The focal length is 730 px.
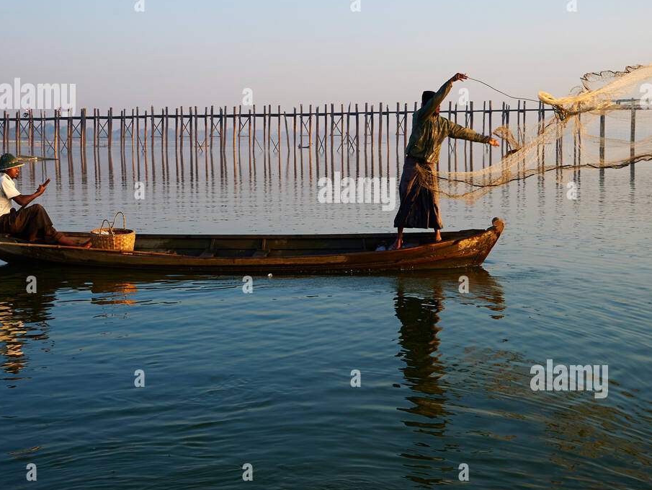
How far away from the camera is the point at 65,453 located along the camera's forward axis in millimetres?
5869

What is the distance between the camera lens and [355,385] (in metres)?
7.50

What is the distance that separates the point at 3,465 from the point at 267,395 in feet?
7.81

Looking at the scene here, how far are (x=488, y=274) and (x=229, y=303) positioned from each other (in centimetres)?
508

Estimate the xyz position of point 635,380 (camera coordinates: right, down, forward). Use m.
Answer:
(3.20, 1.40, 7.41)

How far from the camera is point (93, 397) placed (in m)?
7.18

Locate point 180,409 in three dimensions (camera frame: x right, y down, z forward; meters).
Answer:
(-1.33, 1.50, 6.77)

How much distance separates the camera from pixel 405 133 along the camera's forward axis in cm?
5400

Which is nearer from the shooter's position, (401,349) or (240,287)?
(401,349)

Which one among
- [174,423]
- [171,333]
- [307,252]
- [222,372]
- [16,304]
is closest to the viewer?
[174,423]

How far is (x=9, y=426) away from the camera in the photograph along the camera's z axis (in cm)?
649

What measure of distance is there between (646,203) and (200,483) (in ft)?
84.1

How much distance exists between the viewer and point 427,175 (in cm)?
1248

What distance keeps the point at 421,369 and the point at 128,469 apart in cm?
358

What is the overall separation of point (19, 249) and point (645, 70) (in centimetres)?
1116

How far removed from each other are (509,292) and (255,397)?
6.23m

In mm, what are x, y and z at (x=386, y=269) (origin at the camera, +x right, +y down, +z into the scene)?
(1124, 452, 13443)

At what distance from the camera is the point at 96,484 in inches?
210

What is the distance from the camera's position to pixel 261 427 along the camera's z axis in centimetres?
632

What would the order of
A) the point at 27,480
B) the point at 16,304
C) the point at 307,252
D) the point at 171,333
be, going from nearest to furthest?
the point at 27,480
the point at 171,333
the point at 16,304
the point at 307,252

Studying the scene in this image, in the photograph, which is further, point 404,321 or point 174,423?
point 404,321

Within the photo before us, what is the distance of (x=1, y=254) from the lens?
46.2 ft

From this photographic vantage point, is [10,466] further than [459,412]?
No
